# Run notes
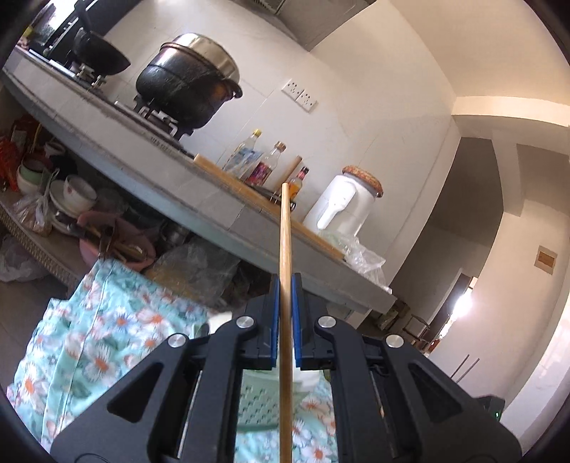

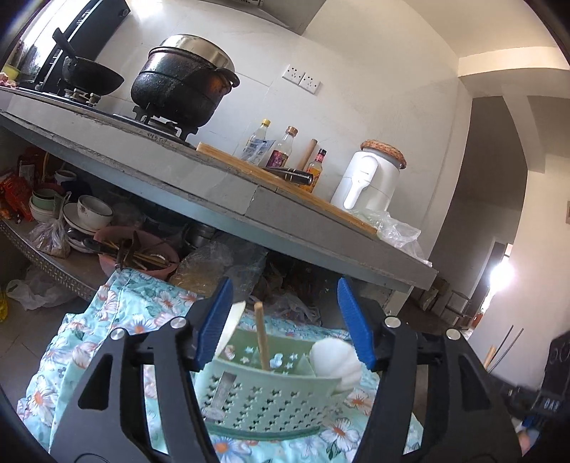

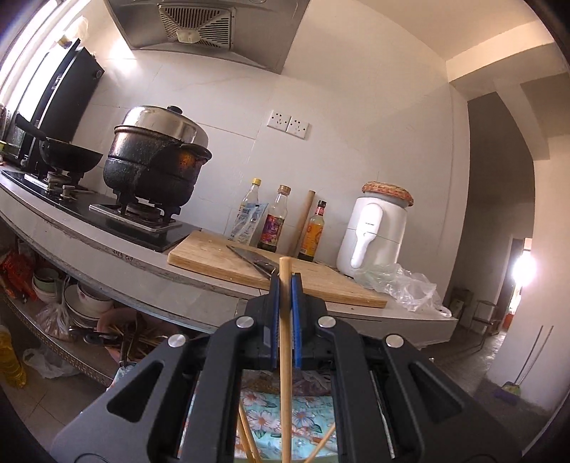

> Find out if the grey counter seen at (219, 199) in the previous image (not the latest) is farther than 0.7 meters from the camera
No.
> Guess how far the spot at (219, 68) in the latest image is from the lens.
~0.791 meters.
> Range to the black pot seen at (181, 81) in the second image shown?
~0.386 meters.
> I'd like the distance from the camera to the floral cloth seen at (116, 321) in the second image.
~0.241 meters.
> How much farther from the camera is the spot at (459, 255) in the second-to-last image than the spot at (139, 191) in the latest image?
2.907 meters.
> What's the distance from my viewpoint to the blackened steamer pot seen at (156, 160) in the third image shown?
~0.398 meters.
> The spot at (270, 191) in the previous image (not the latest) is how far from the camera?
~0.367 meters.
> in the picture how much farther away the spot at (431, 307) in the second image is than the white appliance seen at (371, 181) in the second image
~2.738 meters.
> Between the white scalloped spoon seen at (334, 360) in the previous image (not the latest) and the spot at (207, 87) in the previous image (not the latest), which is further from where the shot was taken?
The spot at (207, 87) in the previous image (not the latest).
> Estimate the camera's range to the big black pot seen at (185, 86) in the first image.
~0.401 meters.
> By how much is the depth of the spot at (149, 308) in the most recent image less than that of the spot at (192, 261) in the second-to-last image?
0.266 meters.
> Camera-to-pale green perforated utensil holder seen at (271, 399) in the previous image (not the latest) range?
~0.161 meters.
